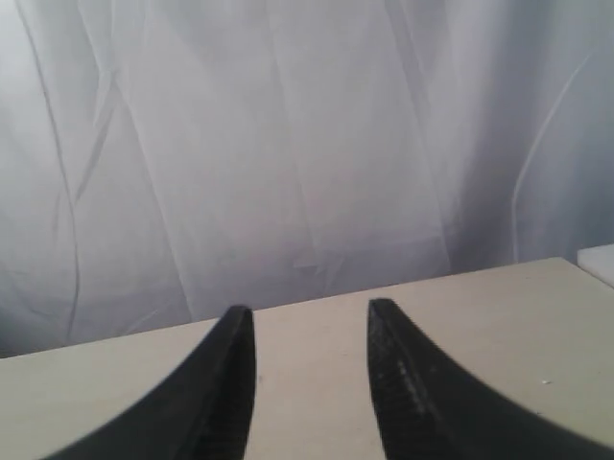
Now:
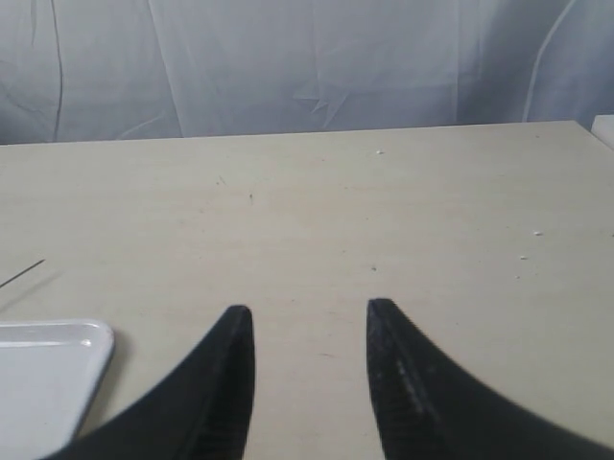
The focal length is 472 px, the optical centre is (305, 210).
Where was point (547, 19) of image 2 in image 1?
[510, 171]
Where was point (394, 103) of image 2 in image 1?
[389, 260]
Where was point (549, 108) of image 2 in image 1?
[536, 246]
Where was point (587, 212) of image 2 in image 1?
[594, 351]
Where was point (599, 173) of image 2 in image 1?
[596, 309]
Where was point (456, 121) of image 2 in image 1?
[451, 268]
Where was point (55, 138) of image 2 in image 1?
[67, 340]
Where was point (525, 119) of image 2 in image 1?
[516, 258]
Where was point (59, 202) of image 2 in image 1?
[73, 411]
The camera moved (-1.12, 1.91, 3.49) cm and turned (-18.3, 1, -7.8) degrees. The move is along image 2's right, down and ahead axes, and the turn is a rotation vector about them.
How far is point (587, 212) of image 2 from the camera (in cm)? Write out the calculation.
In image 1: (594, 351)
Lens distortion: small
Without the rotation = (594, 351) rotated by (18.3, -1, 7.8) degrees = (557, 231)
Disparity in x = 557 - 587 = -30 px
Pixels from centre = 557 - 305 = 252 px
Depth = (focal length × move right - pixels from centre × move ahead) / disparity = (472 × (-1.12) - 252 × 3.49) / (-30) = (-528.64 - 879.48) / (-30) = -1408.12 / (-30) = 46.9 cm
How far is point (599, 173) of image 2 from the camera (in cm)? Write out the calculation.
In image 1: (596, 309)
Lens distortion: small
Without the rotation = (596, 309) rotated by (18.3, -1, 7.8) degrees = (572, 193)
Disparity in x = 572 - 599 = -27 px
Pixels from centre = 572 - 305 = 267 px
Depth = (focal length × move right - pixels from centre × move ahead) / disparity = (472 × (-1.12) - 267 × 3.49) / (-27) = (-528.64 - 931.83) / (-27) = -1460.47 / (-27) = 54.1 cm
